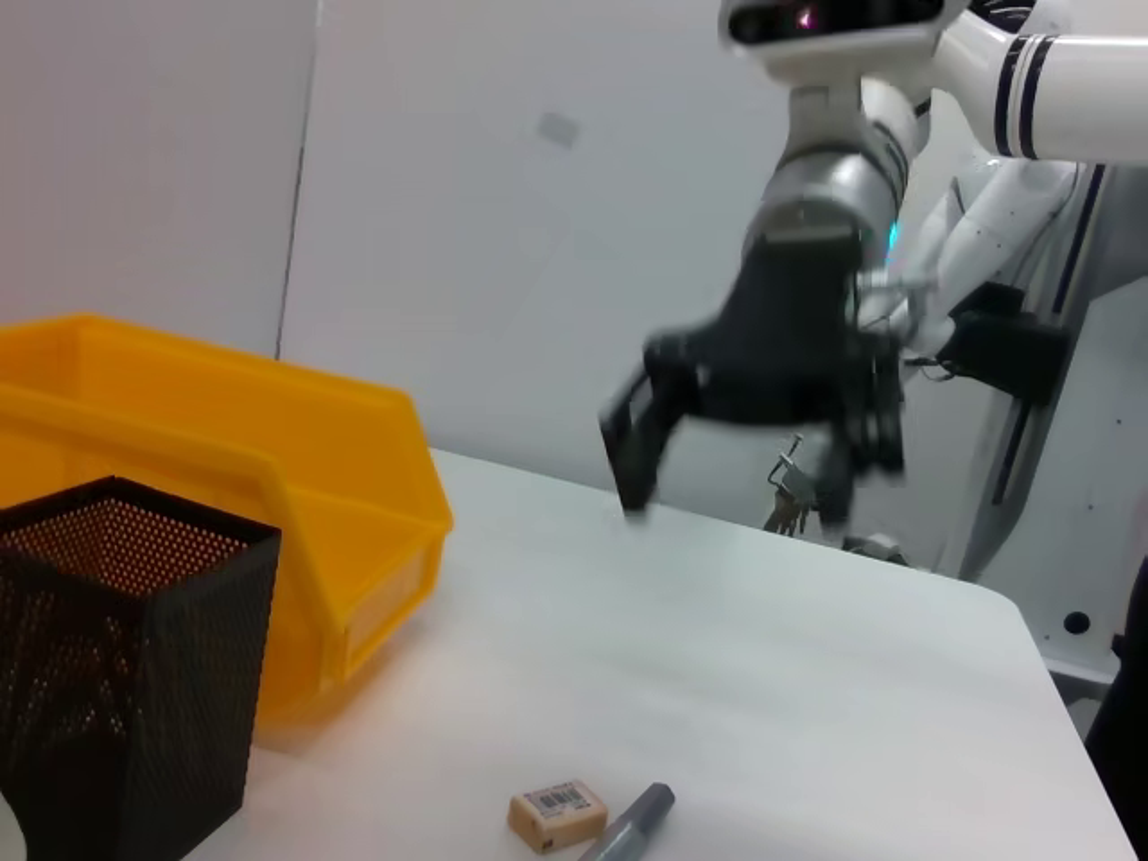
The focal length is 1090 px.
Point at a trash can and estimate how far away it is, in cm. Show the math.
Pixel: (341, 469)
Endpoints: (54, 320), (399, 623)
Size in pixels = √((399 − 54)² + (623 − 320)²) = 459 px
True size ≈ 23.4 cm
Depth = focal length × true size ÷ size in pixels = 1090 × 23.4 ÷ 459 = 55.6 cm
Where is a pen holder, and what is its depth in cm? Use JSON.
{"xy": [128, 664], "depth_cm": 31.4}
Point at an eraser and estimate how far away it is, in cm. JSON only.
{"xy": [556, 813], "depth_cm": 41.1}
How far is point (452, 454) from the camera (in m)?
0.869
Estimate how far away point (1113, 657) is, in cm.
202.8
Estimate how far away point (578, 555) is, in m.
0.707
